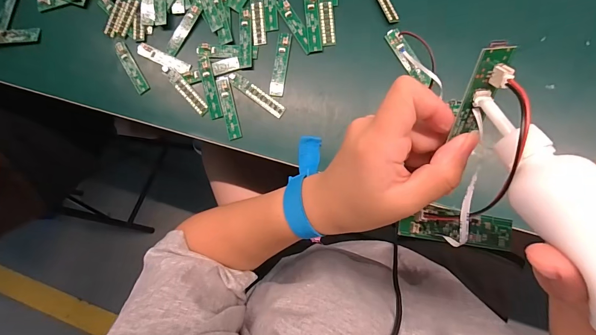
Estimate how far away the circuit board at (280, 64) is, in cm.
41.3
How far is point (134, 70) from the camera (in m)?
0.444
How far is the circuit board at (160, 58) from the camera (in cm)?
43.9
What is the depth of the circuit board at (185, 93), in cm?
42.9
